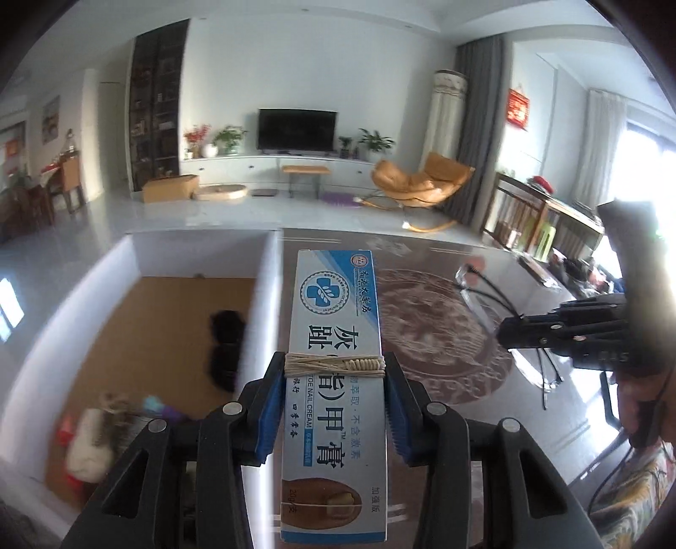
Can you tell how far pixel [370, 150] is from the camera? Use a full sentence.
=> The distance from the camera to pixel [370, 150] is 2.72 m.
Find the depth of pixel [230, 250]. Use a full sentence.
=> In camera coordinates, pixel [230, 250] has a depth of 0.44 m.
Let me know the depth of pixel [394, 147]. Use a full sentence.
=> Pixel [394, 147] sits 2.75 m from the camera.
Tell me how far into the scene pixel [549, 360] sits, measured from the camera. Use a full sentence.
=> Looking through the camera, pixel [549, 360] is about 0.37 m away.
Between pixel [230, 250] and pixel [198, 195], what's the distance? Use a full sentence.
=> The straight-line distance between pixel [230, 250] and pixel [198, 195] is 2.46 m.
